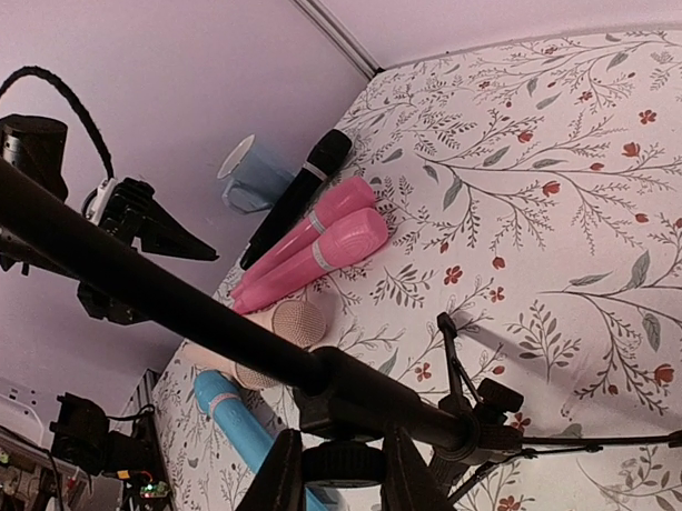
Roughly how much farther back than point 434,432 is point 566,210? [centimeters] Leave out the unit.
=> 12.8
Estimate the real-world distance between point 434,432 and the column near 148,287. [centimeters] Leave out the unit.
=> 9.8
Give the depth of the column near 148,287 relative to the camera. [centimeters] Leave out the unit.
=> 6.4
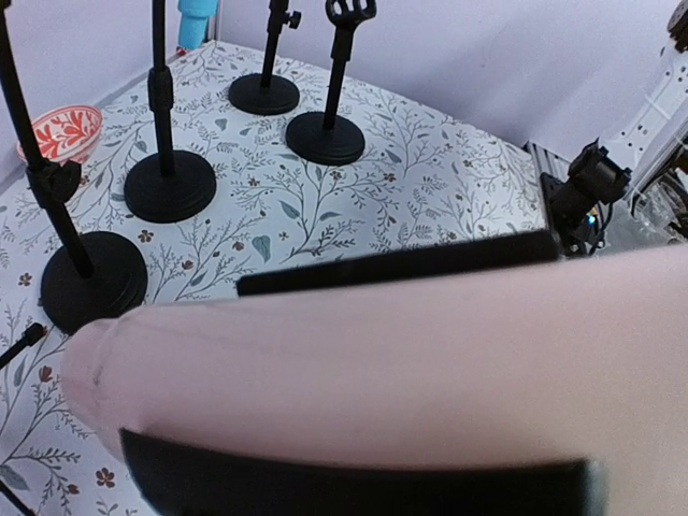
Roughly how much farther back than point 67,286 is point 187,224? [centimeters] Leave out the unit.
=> 9.4
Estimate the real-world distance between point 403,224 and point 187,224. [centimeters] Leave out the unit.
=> 24.8
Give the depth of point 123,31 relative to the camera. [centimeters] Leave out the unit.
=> 45.6
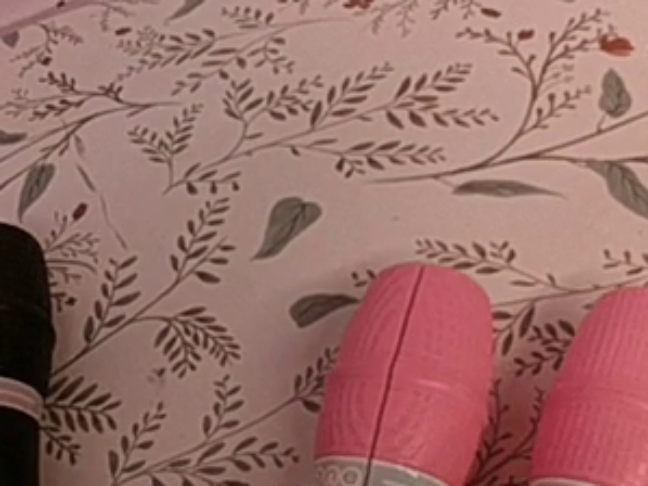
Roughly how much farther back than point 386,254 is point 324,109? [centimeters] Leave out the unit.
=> 5.1
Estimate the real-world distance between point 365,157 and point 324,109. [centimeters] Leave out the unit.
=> 3.5
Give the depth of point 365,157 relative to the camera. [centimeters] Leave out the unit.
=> 28.9
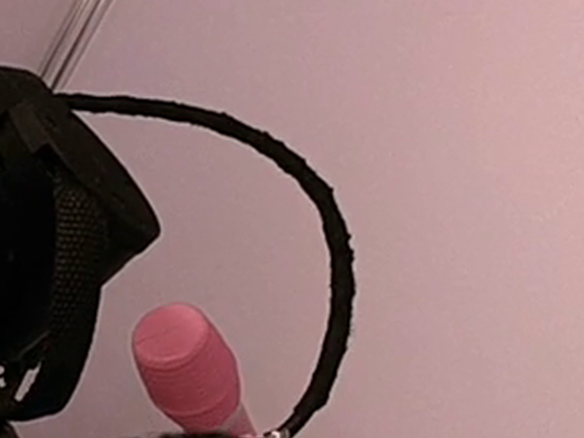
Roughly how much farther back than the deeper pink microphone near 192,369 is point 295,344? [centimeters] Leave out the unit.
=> 37.0
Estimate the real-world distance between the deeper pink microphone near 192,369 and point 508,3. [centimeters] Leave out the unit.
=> 49.7
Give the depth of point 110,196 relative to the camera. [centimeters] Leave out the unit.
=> 17.4
